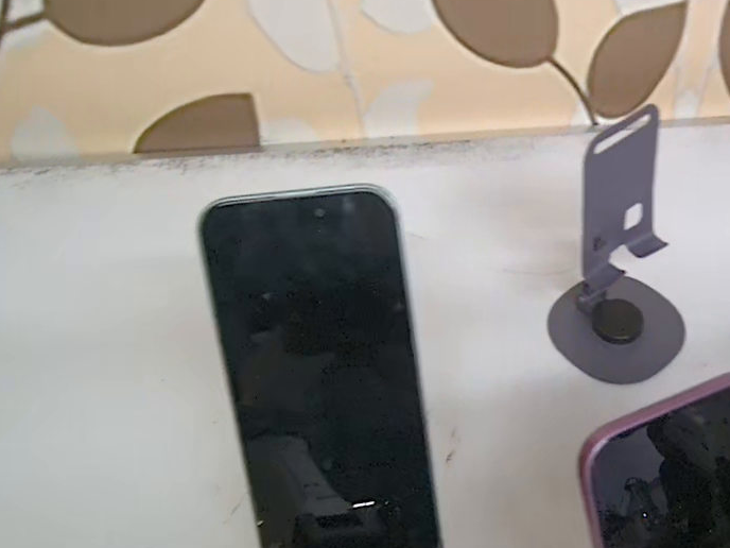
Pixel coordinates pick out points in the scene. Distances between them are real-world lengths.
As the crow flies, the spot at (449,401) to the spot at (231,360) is 0.165 meters.
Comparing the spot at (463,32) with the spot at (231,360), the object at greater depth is the spot at (463,32).
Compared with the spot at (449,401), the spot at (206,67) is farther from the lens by 0.180 meters.
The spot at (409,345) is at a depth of 0.278 meters.
